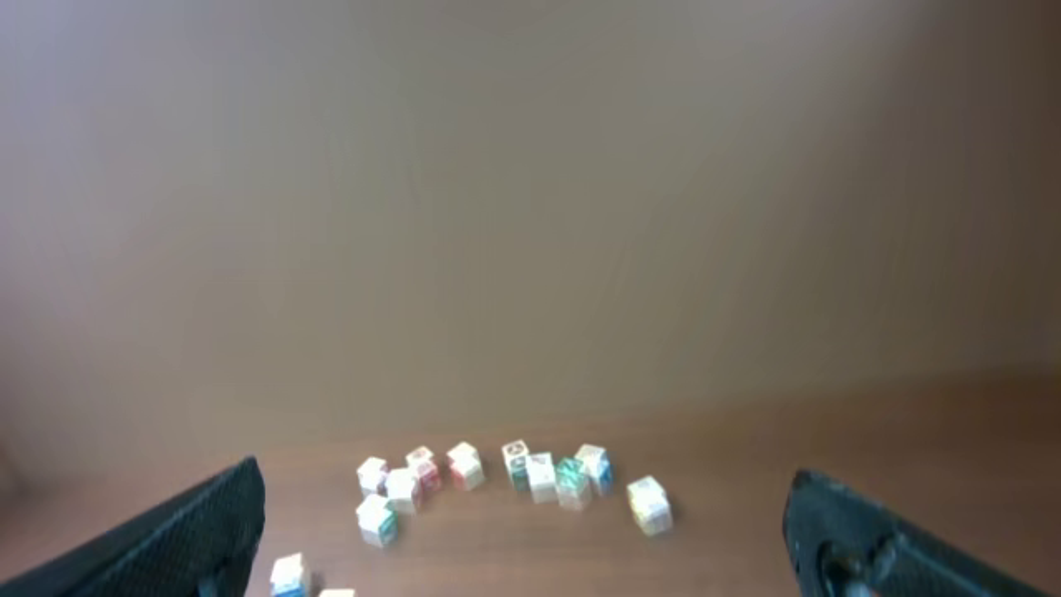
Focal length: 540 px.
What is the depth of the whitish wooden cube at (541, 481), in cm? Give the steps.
Physical span ≈ 5.5 cm
Endpoints: (539, 453), (543, 501)
Span in the image = sqrt((543 - 539)^2 + (501 - 453)^2) = 48 px
Distance from the camera = focal length * physical span / span in the image = 540 * 5.5 / 48 = 61.9 cm
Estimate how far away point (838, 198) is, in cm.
62.6
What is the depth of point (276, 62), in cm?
62.2
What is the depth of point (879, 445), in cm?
59.9
